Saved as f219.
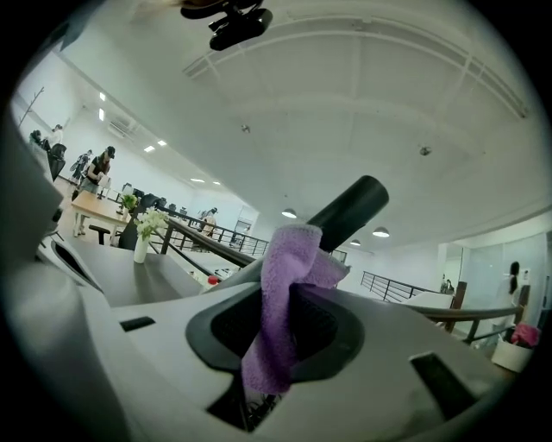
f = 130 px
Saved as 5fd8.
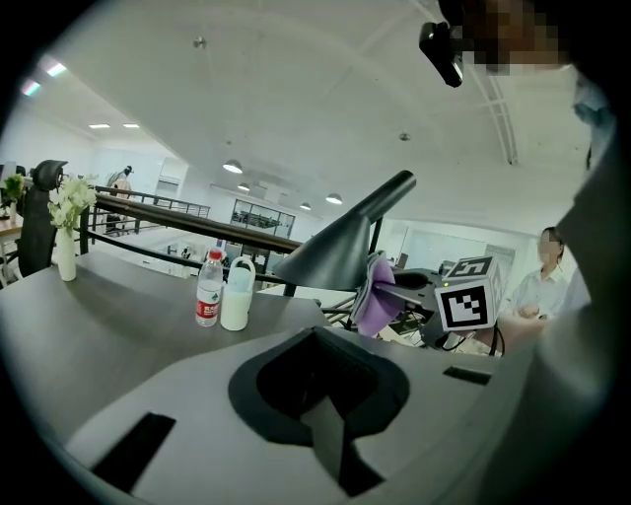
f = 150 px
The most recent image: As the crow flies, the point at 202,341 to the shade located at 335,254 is 0.40 m.
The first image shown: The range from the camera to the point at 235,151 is 2.98 m.
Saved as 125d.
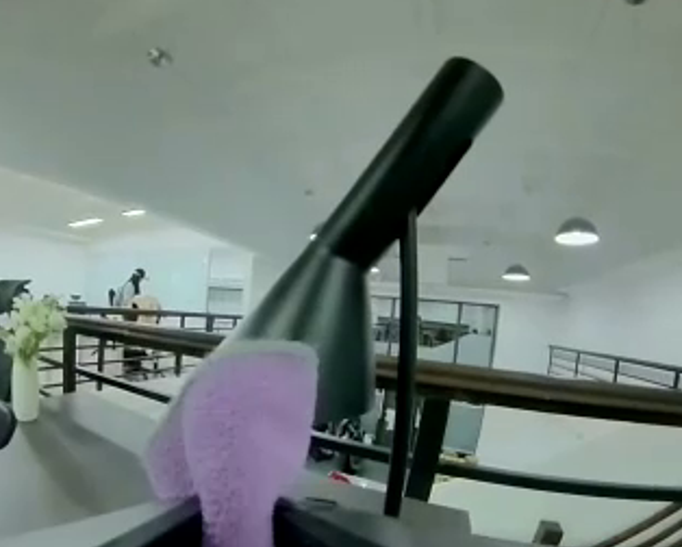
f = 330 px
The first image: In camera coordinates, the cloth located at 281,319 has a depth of 0.09 m.
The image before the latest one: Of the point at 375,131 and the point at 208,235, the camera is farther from the point at 375,131.
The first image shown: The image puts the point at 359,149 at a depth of 2.35 m.
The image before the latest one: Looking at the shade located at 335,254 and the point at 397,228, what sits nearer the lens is the shade located at 335,254.
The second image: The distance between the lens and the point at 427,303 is 0.17 m.
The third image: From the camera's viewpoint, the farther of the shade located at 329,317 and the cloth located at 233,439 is the shade.
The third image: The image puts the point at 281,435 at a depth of 0.09 m.
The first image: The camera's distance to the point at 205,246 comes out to 0.87 m.
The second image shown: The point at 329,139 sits 2.95 m from the camera.
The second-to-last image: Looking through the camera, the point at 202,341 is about 0.29 m away.
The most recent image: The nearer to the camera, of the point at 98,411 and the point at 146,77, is the point at 98,411.
